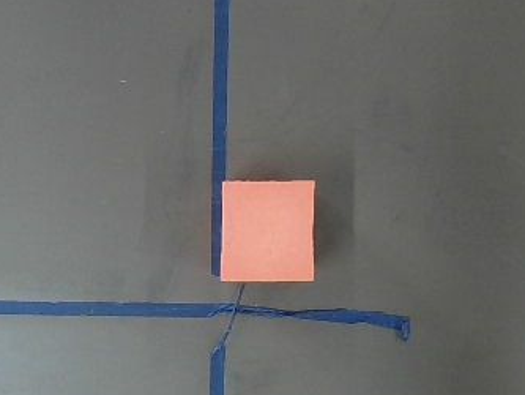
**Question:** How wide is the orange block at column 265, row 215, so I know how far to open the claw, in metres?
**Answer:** 0.056 m

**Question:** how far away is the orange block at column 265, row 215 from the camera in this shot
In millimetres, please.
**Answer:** 462 mm

